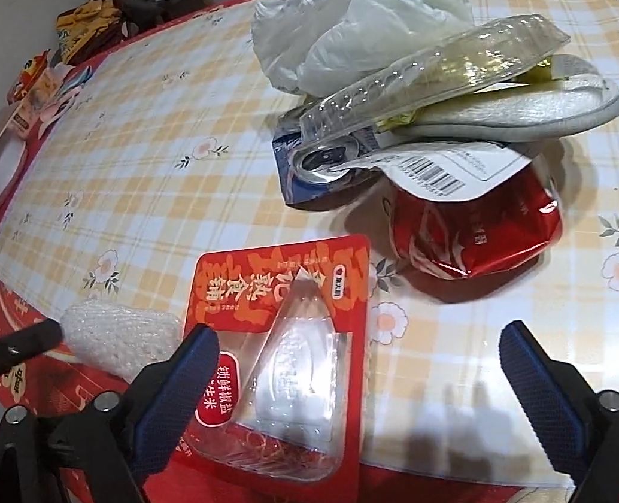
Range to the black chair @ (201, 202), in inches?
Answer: I can't answer that: there isn't a black chair in the photo.
